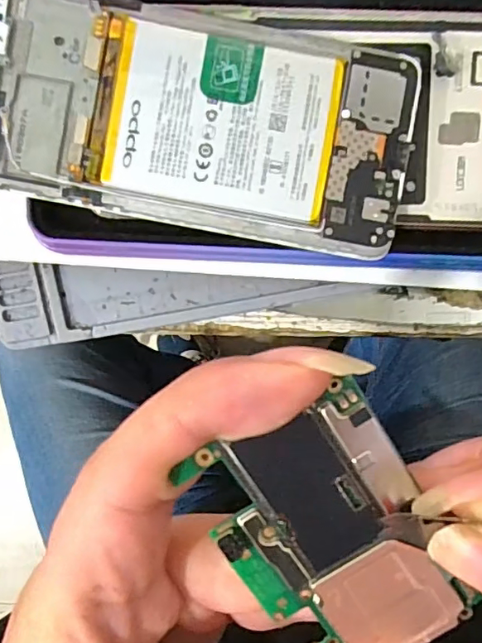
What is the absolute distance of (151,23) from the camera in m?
0.200

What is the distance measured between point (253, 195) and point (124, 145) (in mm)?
48

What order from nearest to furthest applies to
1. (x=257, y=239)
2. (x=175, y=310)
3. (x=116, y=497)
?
(x=116, y=497) < (x=257, y=239) < (x=175, y=310)

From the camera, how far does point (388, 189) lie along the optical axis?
196mm

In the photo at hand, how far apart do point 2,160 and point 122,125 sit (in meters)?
0.044

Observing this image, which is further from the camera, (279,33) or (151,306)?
(151,306)

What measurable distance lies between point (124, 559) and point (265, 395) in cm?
4.2

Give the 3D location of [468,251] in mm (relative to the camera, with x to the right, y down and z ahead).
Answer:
(85, -25, 202)

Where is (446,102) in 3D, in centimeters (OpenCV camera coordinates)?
(7.6, -7.9, 20.9)

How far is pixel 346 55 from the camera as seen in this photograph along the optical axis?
20.2 cm

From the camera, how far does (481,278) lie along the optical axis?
8.48 inches

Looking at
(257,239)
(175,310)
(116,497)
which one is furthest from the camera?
(175,310)

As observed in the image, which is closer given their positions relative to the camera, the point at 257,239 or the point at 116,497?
the point at 116,497

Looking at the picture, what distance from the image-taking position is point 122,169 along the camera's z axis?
0.192 m

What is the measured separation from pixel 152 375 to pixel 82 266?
0.424 meters

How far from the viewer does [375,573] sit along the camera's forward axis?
0.101 meters

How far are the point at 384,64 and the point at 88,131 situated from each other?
0.108 meters

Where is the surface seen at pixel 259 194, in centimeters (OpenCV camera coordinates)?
(0.6, -4.3, 19.3)

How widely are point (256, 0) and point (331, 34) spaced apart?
3.1cm

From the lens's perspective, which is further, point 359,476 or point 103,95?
point 103,95

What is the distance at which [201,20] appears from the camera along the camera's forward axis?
0.203 m

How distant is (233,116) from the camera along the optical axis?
19.6 cm

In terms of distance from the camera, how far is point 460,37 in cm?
21.0
